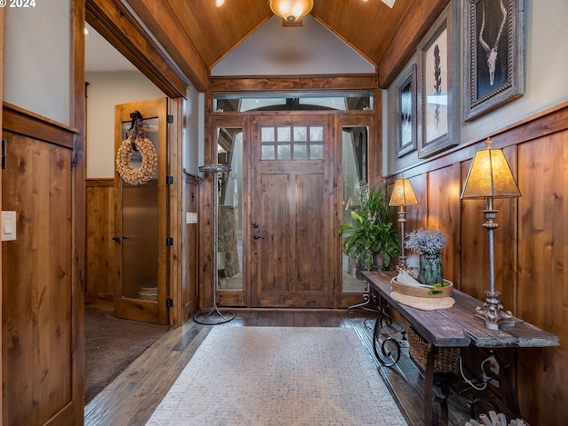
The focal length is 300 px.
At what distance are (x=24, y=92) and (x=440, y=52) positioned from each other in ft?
8.99

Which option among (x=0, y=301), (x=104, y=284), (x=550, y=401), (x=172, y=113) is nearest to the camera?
(x=0, y=301)

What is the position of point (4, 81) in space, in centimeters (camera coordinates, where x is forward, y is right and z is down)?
(130, -121, -57)

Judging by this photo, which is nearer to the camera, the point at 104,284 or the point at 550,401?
the point at 550,401

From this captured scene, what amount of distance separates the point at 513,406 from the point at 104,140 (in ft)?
16.0

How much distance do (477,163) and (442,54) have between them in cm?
138

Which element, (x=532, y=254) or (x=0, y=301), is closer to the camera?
(x=0, y=301)

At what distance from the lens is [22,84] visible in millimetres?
1382

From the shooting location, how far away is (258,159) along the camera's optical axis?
3.89m

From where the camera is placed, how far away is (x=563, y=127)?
4.33 feet

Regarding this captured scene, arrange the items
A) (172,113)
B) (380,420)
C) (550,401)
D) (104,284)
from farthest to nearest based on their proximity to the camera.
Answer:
(104,284)
(172,113)
(380,420)
(550,401)

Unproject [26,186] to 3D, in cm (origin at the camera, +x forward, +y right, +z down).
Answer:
(141, -121, -12)

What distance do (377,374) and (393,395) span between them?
9.9 inches

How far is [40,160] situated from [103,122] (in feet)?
10.1

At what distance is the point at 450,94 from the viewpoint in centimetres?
221

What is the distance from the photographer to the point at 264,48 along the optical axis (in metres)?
3.85

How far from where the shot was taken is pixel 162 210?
3.34m

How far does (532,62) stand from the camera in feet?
4.93

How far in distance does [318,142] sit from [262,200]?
106 centimetres

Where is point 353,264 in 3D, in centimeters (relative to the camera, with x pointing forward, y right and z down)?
(388, 90, 67)

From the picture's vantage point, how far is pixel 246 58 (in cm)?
385

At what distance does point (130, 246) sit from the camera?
142 inches

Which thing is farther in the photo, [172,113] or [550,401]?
[172,113]
